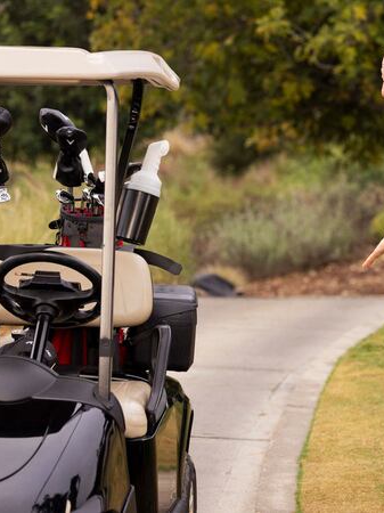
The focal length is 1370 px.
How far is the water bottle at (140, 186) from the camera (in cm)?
517.2
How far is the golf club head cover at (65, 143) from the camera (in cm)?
575.4
